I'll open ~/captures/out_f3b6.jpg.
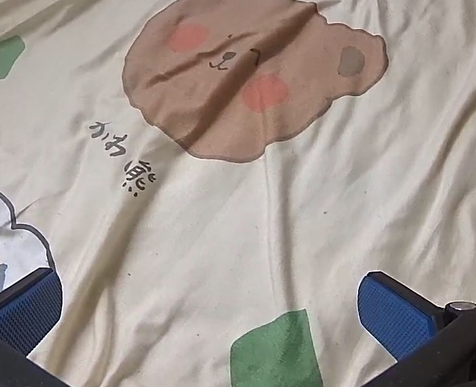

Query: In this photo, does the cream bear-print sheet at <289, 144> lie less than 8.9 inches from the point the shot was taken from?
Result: No.
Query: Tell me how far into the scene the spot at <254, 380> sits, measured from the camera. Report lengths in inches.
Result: 9.9
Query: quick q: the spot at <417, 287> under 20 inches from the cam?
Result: Yes.
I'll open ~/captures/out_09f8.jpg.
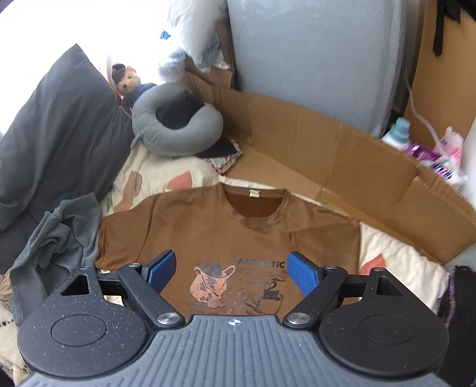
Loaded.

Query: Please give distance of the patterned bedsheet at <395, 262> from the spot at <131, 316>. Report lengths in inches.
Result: 23.2
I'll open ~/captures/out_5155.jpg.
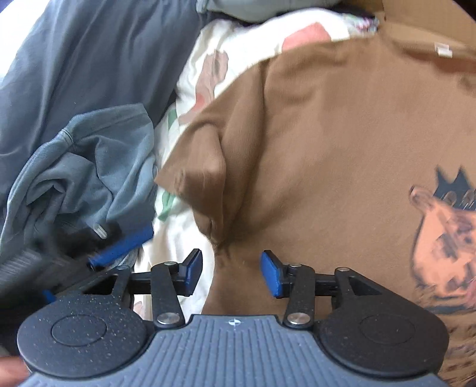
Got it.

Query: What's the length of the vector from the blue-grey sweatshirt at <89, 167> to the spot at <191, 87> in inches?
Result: 8.6
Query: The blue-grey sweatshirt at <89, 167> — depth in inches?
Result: 10.7
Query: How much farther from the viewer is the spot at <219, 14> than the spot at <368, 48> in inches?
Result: 5.7
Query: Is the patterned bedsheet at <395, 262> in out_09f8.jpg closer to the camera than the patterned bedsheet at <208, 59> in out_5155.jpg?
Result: No.
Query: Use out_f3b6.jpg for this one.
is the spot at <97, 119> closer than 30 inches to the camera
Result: Yes.
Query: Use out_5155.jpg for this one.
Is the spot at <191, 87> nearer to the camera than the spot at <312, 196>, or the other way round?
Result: spot at <312, 196>
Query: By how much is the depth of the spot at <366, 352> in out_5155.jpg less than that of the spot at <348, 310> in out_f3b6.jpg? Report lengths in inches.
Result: 8.9
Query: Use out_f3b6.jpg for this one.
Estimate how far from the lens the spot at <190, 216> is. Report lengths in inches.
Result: 12.3
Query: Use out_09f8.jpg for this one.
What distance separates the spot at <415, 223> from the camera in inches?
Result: 16.6
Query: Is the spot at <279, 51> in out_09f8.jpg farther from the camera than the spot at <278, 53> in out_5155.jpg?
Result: Yes.
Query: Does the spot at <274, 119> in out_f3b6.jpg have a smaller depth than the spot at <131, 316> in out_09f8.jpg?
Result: No.
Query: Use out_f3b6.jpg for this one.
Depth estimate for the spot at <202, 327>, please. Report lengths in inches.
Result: 10.7
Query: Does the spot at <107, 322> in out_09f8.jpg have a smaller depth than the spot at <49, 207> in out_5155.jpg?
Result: Yes.
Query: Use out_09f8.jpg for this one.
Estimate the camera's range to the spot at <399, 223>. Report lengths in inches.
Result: 18.5
